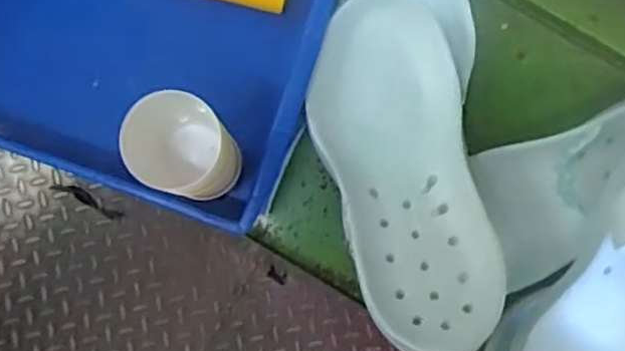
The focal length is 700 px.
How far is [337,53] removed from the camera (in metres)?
0.624

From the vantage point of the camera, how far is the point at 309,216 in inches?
27.91

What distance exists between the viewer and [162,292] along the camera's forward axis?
3.706 ft

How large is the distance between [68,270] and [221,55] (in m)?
0.619

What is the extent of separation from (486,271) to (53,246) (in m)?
0.842

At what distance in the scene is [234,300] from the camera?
3.686ft

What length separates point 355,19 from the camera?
62.1 cm

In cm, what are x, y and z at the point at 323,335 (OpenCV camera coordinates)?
(1.7, 25.4, 110.7)

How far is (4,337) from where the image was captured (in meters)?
1.181

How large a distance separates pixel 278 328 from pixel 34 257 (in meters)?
0.428

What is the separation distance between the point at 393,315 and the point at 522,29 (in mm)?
324

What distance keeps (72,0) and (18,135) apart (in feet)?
0.512

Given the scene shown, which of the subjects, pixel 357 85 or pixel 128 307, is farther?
pixel 128 307

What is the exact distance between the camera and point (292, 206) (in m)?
0.706

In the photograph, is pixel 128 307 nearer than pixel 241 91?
No

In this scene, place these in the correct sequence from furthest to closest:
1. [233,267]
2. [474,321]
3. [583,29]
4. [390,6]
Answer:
[233,267] > [583,29] > [390,6] > [474,321]

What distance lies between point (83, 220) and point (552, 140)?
785 mm

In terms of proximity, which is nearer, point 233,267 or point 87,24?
point 87,24

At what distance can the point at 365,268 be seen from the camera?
56.5 centimetres

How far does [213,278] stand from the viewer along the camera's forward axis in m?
1.117

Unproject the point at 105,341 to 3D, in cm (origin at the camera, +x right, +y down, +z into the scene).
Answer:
(-34.6, 27.8, 116.3)

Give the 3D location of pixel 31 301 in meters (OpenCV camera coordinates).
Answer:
(-0.471, 0.211, 1.168)

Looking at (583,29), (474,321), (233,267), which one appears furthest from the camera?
(233,267)
